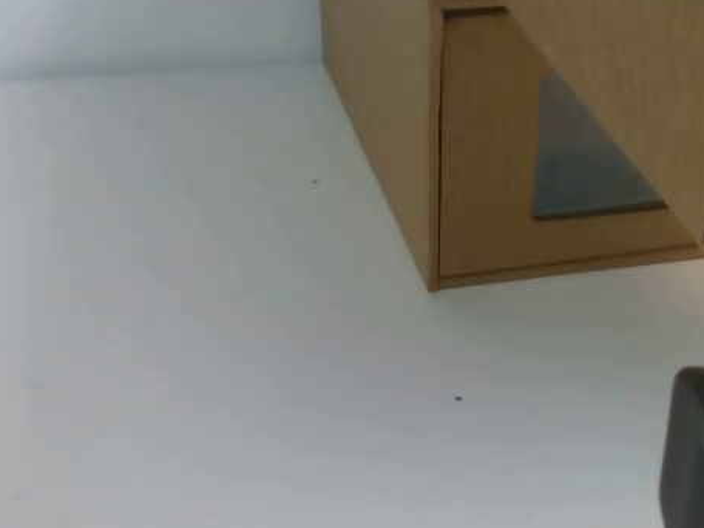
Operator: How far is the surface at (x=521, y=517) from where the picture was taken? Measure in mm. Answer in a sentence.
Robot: Looking through the camera, the surface at (x=521, y=517) is about 303 mm away.
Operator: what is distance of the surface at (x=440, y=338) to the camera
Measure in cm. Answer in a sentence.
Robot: The depth of the surface at (x=440, y=338) is 38.2 cm.
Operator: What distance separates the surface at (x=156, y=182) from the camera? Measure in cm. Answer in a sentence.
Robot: From the lens, the surface at (x=156, y=182) is about 50.5 cm away.
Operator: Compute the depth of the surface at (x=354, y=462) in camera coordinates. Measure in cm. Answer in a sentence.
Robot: The surface at (x=354, y=462) appears at a camera distance of 32.6 cm.
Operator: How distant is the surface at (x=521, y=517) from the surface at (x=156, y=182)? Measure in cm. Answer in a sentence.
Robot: The vector from the surface at (x=156, y=182) to the surface at (x=521, y=517) has a length of 28.5 cm.
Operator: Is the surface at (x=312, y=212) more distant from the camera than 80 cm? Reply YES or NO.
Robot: NO
